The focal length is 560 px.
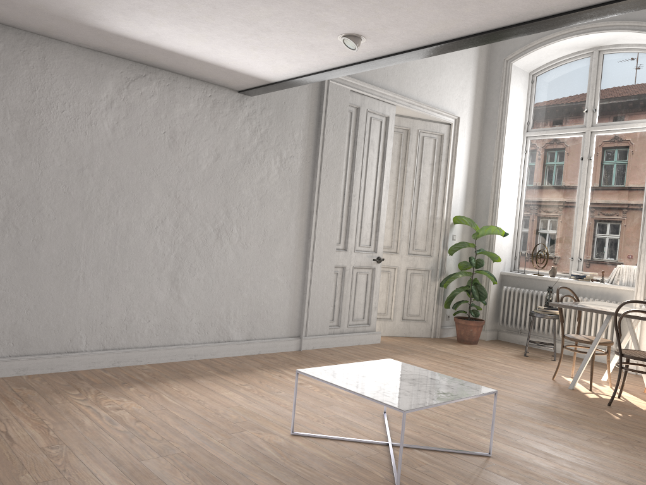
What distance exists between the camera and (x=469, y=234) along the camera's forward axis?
25.5 ft

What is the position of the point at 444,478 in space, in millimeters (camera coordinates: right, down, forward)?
(634, 1236, 2918)

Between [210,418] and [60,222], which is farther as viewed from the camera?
[60,222]

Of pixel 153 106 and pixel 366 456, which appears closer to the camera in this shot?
pixel 366 456

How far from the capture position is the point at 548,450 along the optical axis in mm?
3490

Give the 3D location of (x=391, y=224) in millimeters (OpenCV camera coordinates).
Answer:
(879, -233, 7153)

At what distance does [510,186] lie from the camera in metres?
7.72

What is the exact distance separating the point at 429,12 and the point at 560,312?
3.57m

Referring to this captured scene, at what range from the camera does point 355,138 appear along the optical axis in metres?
6.24

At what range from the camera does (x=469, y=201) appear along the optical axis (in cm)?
773

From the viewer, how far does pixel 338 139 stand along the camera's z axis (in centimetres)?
603

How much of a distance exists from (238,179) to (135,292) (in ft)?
4.57

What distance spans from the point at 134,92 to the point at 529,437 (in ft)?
12.8

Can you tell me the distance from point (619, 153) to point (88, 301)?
6263mm

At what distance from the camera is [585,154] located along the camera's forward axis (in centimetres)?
720

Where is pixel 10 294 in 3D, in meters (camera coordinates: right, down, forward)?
(-2.24, 0.38, 4.02)

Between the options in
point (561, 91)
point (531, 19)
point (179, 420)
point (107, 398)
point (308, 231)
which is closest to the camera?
point (531, 19)

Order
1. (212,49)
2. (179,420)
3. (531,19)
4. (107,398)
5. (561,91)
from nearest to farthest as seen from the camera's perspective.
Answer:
(531,19) < (179,420) < (107,398) < (212,49) < (561,91)

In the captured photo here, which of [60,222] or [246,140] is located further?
[246,140]

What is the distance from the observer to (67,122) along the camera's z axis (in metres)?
4.20

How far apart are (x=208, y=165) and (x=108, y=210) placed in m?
0.98

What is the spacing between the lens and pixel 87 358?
438cm

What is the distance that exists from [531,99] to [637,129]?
4.97ft
